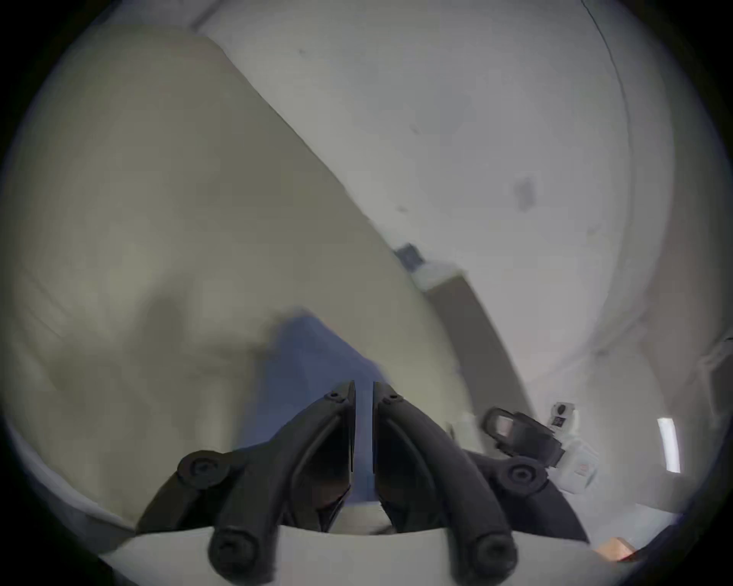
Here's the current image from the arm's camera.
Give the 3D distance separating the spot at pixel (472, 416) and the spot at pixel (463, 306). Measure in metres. About 0.657m.
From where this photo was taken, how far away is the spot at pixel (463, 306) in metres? About 1.232m.
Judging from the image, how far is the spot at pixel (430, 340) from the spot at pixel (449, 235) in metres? About 0.744m.
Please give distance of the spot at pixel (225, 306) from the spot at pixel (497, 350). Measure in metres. About 1.130m.
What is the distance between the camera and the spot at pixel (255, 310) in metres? About 0.228m.
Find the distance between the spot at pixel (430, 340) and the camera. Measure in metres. About 0.866m.
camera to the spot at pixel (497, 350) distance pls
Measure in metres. About 0.944m.
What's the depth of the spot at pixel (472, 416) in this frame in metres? About 0.777m.
